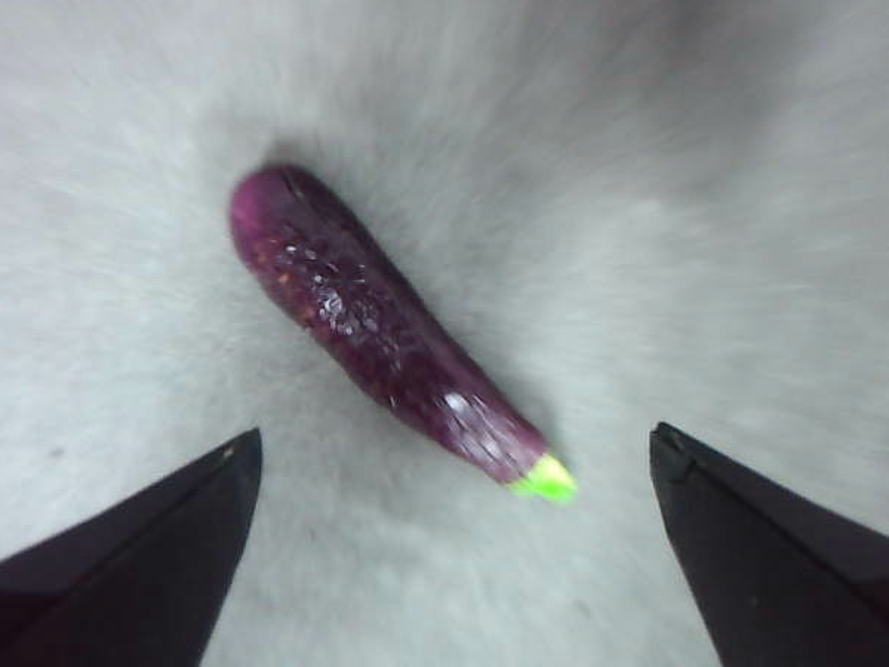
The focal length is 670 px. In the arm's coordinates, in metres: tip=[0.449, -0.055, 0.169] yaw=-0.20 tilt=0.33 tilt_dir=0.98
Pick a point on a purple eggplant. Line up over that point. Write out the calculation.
Purple eggplant: at (380, 340)
Spot straight below the gripper: (419, 370)
Offset right in the image: about -0.014 m
Offset up in the image: about 0.012 m
Image right, in the arm's axes = (cos(yaw), sin(yaw)) = (cos(-0.20), sin(-0.20)) = (0.980, -0.199)
Image up, in the arm's axes = (-sin(yaw), cos(yaw)) = (0.199, 0.980)
Move = offset right * image right + offset up * image up = -0.014 * (0.980, -0.199) + 0.012 * (0.199, 0.980) = (-0.011, 0.015) m
Goal = tip + move = (0.449, -0.055) + (-0.011, 0.015) = (0.438, -0.040) m
Distance to move = sqrt((-0.011)^2 + 0.015^2) = 0.019 m
Lined up before the move (within 0.02 m)? 0.019 < 0.02, so yes
